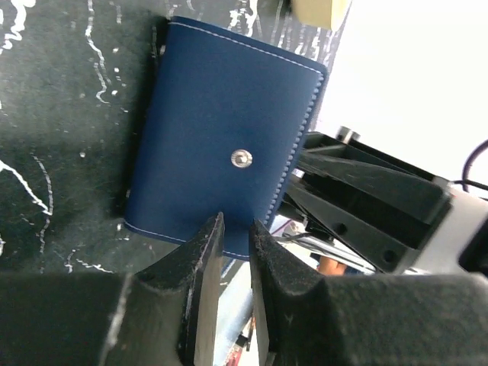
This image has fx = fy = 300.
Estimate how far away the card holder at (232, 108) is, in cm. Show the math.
True span ≈ 7.3 cm
Edge pixels: (147, 122), (297, 159)
Apparent span = √((297 − 147)² + (159 − 122)²) = 154 px
Distance = focal length × true span ÷ apparent span = 300 × 7.3 ÷ 154 = 14.2 cm
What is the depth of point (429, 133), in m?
0.66
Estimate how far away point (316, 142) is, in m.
0.20
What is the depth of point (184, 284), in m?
0.07
